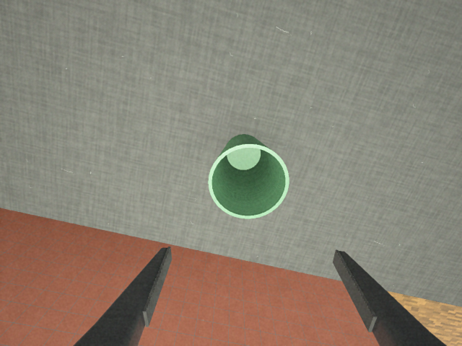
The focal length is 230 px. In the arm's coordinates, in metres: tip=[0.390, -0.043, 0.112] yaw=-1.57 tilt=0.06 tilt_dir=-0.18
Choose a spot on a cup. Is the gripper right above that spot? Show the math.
Cup: at (247, 178)
Spot straight below the gripper: (241, 157)
Gap right in the image ≈ 0.008 m
Gap up in the image ≈ -0.018 m
Image right, in the arm's axes = (cos(yaw), sin(yaw)) = (cos(-1.57), sin(-1.57)) = (0.001, -1.000)
Image up, in the arm's axes = (-sin(yaw), cos(yaw)) = (1.000, 0.001)
Move = gap right × image right + gap up × image up = 0.008 × (0.001, -1.000) + (-0.018) × (1.000, 0.001) = (-0.018, -0.008) m
Target = tip + move = (0.390, -0.043) + (-0.018, -0.008) = (0.372, -0.051) m
Distance to move = √((-0.018)² + (-0.008)²) = 0.01970 m
Lined up (within 0.02 m)? 0.01970 < 0.02, so yes
